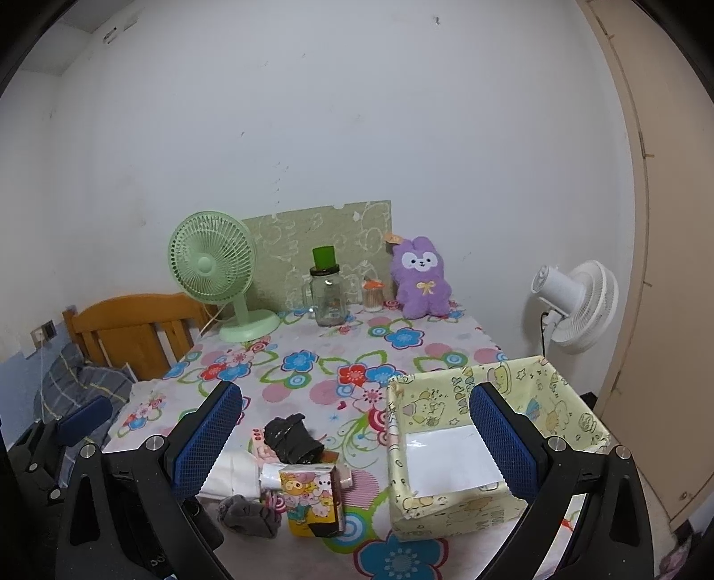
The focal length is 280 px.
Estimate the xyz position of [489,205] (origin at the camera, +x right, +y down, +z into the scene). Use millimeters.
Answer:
(386, -251, 716)

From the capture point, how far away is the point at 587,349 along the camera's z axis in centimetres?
55.2

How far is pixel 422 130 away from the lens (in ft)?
2.150

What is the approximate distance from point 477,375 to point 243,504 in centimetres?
27.6

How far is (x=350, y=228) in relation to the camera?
0.738 metres

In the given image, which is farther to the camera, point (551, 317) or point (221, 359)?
point (551, 317)

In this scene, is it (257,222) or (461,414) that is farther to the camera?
(257,222)

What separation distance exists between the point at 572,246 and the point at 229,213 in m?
1.124

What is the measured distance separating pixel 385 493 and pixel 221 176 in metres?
0.821

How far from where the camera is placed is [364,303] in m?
0.734

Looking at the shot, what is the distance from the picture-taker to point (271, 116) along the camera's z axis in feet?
2.080

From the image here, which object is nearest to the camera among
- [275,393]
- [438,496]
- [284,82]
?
[438,496]

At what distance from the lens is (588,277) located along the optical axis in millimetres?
590

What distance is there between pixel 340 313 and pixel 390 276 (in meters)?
0.204

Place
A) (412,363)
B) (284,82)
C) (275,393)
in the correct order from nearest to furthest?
1. (275,393)
2. (412,363)
3. (284,82)

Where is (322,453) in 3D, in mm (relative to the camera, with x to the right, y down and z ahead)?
(-39, 183, 268)

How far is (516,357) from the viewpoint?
0.864m

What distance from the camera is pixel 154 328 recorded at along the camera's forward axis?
0.799 m

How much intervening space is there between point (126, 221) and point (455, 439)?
109.9 centimetres

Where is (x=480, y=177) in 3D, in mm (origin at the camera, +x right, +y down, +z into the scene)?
(354, -330, 692)

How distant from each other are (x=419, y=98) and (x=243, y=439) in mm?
876

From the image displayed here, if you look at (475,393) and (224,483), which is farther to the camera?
(224,483)

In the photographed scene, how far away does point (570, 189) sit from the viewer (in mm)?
685
